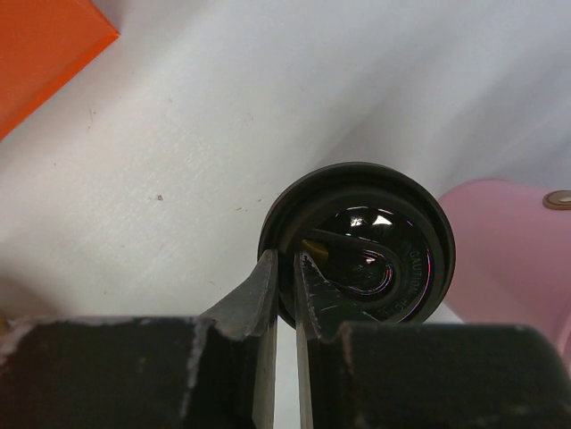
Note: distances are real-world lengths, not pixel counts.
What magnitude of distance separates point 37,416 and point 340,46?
24.6 cm

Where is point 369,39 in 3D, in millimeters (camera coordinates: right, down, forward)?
(53, -118, 231)

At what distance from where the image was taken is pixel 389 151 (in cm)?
24.9

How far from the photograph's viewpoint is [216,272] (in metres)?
0.264

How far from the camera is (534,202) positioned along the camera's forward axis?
0.192 metres

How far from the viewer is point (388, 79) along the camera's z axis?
23.8cm

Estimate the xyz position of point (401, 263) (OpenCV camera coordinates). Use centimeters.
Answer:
(4.9, 2.0, 15.3)

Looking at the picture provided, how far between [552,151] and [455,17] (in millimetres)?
122

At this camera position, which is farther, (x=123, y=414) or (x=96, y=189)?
(x=96, y=189)

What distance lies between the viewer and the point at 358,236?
154mm

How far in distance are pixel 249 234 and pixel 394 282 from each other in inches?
5.12

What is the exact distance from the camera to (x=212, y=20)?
0.223m

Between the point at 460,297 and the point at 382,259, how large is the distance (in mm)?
99

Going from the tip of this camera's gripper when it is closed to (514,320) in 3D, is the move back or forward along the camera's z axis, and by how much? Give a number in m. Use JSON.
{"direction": "forward", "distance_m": 0.021}

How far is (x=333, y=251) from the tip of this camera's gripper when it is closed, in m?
0.022

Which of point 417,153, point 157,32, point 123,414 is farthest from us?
point 417,153

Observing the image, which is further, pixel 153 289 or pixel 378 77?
pixel 153 289

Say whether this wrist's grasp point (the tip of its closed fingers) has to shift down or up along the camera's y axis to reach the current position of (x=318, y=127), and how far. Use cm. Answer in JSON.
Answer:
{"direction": "up", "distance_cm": 7.9}

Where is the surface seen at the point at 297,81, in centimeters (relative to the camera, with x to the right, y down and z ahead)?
(0.5, -9.1, 23.5)

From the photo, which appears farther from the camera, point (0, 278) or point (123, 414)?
point (0, 278)

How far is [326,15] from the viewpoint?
0.226m

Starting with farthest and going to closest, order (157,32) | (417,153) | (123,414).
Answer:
1. (417,153)
2. (157,32)
3. (123,414)

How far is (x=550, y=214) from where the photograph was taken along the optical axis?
0.175 m

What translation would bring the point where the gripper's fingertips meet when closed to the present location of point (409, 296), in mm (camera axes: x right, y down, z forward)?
(55, 19, 6)

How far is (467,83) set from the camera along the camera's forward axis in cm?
24.1

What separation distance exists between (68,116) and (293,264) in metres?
0.205

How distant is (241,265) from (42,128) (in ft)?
0.543
